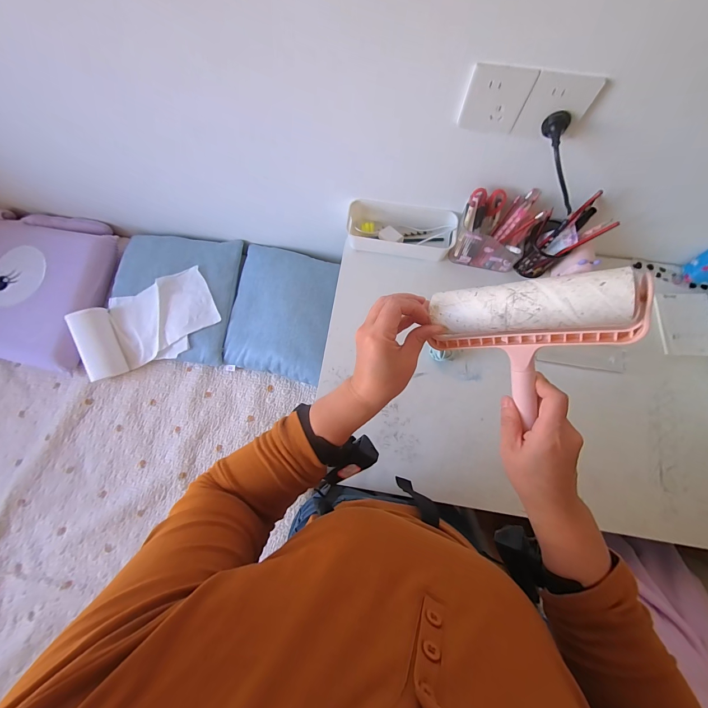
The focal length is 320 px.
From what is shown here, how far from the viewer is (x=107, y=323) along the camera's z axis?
2.940 ft

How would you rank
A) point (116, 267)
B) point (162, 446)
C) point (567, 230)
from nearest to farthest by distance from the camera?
1. point (567, 230)
2. point (162, 446)
3. point (116, 267)

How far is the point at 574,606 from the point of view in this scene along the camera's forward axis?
0.922ft

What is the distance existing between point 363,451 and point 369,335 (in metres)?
0.147

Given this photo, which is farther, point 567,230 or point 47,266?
point 47,266

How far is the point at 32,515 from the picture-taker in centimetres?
87.2

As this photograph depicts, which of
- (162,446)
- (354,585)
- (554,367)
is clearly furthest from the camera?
(162,446)

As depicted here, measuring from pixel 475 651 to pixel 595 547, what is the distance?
6.45 inches

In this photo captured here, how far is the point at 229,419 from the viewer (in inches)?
35.00

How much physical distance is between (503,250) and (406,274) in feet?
0.716

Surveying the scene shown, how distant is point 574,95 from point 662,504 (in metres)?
0.750

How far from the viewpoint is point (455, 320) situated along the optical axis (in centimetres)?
31.4

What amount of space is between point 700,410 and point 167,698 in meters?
0.972

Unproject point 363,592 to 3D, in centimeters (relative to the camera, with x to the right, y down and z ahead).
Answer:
(0.7, 17.1, 22.6)

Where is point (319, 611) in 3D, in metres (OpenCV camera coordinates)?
(-0.022, 0.167, 0.205)

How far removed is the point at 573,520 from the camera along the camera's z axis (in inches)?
11.47

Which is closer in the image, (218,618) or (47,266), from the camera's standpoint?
(218,618)

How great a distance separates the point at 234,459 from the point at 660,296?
937 millimetres

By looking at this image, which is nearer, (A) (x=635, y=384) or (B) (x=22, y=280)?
(A) (x=635, y=384)

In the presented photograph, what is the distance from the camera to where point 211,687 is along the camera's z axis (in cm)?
16.0

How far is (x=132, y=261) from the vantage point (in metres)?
0.970

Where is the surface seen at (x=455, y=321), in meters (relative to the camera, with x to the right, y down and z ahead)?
(0.101, -0.033, 0.315)

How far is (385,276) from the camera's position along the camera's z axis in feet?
2.602
